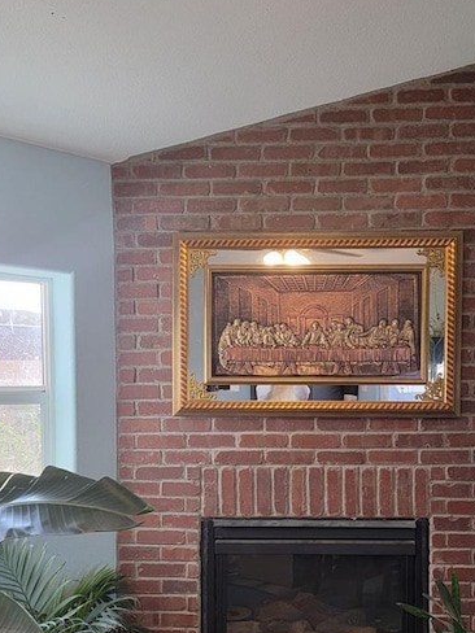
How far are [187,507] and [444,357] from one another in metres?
1.13

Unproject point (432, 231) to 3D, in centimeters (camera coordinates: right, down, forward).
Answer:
(73, -31, 266)

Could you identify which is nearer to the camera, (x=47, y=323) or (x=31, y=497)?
(x=31, y=497)

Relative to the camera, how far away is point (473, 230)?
2661 mm

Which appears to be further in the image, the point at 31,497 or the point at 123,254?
the point at 123,254

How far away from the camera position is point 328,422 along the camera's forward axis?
2.65 m

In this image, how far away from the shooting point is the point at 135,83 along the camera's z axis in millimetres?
2396

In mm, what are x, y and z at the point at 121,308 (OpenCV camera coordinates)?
(-450, -26, 2822)

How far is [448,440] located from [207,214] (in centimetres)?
125

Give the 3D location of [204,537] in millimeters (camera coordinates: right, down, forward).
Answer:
(-129, 853, 2665)

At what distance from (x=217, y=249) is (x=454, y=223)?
2.93 feet

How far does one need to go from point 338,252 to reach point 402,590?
132 cm

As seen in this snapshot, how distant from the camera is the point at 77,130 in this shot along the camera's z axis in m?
2.64

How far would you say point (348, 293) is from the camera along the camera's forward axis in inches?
106

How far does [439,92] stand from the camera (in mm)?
2726

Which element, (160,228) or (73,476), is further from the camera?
(160,228)

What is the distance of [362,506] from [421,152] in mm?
1342

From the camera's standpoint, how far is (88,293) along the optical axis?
2776 millimetres

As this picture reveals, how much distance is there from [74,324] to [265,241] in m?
0.78

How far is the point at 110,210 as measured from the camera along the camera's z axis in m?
2.87

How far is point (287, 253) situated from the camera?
272cm
